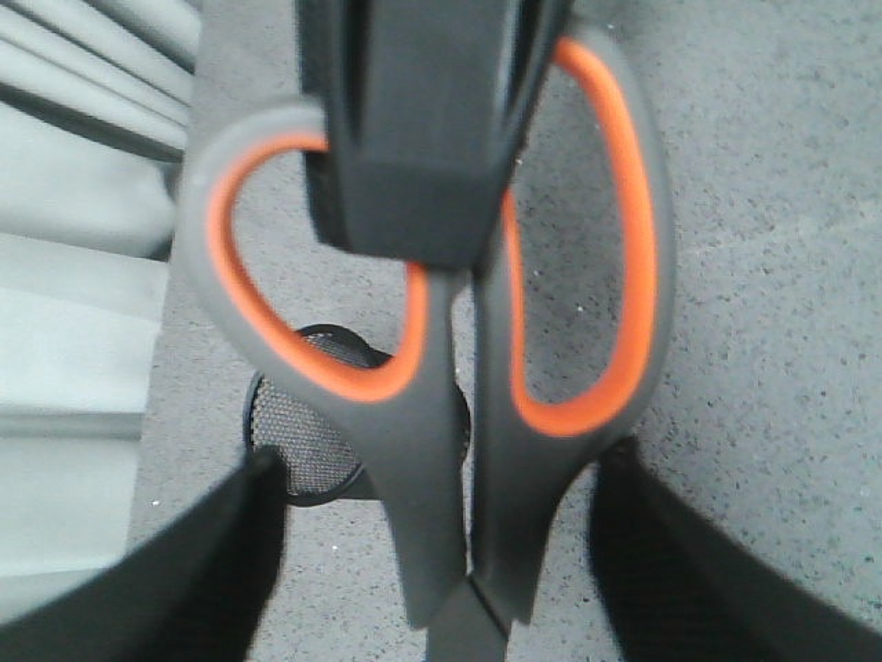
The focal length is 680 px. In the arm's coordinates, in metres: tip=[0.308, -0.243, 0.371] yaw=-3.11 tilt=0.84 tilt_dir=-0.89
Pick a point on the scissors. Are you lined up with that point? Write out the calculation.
Scissors: at (455, 415)
Spot straight below the gripper: (439, 496)
Offset right in the image ≈ 0.004 m
Offset up in the image ≈ 0.014 m
Image right, in the arm's axes = (cos(yaw), sin(yaw)) = (cos(-3.11), sin(-3.11)) = (-1.000, -0.032)
Image up, in the arm's axes = (-sin(yaw), cos(yaw)) = (0.032, -1.000)
Move = offset right × image right + offset up × image up = 0.004 × (-1.000, -0.032) + 0.014 × (0.032, -1.000) = (-0.004, -0.014) m
Target = tip + move = (0.308, -0.243) + (-0.004, -0.014) = (0.304, -0.257) m
Distance to move = √((-0.004)² + (-0.014)²) = 0.015 m
Lined up (within 0.02 m)? 0.015 < 0.02, so yes
